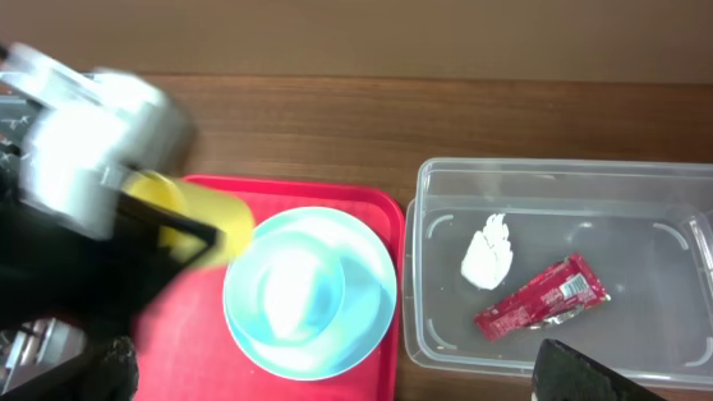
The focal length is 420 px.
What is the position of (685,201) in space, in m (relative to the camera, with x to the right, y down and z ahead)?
(0.331, 0.001, 0.432)

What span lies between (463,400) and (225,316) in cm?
25.5

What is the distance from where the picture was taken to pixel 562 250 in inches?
18.09

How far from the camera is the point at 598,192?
1.412ft

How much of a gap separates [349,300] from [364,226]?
83 millimetres

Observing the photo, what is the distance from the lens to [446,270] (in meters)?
0.46

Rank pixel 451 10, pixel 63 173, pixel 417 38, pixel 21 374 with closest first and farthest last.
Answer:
pixel 63 173, pixel 21 374, pixel 451 10, pixel 417 38

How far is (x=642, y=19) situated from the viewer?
0.46 meters

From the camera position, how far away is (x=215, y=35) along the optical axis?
1.720 feet

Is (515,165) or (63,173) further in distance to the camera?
(515,165)

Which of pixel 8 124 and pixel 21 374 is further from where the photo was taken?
pixel 8 124

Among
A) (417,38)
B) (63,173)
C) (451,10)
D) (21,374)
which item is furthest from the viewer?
(417,38)

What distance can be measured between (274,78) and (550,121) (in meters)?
0.37

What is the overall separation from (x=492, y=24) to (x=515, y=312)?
1.044 ft

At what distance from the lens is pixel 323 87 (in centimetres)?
57.4

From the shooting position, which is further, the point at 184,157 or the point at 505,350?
the point at 184,157

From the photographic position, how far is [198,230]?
0.22 metres

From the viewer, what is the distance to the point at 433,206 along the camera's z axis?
1.543ft

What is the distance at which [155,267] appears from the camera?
0.618 ft

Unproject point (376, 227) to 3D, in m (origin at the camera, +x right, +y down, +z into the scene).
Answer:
(0.022, 0.032, 0.482)

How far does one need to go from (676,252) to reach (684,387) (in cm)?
13.6

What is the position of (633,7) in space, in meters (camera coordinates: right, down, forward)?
(0.289, -0.203, 0.448)

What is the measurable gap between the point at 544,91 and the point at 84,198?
54.3 centimetres
